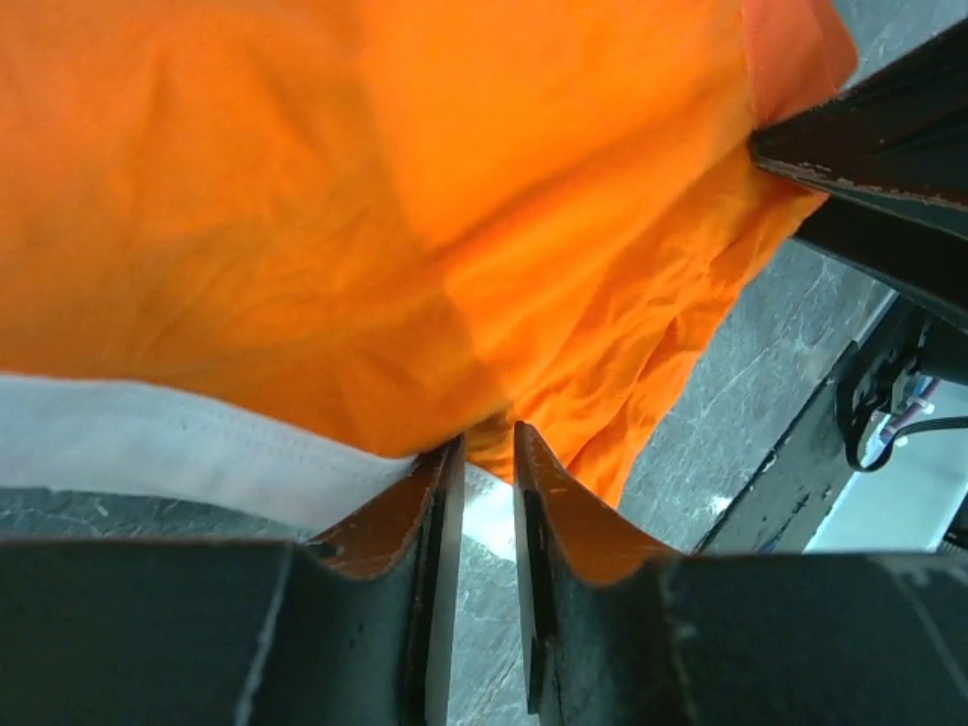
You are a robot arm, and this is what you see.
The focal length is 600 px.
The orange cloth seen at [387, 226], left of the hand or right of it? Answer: Left
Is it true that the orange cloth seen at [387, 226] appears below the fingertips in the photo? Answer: No
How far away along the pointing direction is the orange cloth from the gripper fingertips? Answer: Roughly 18 mm
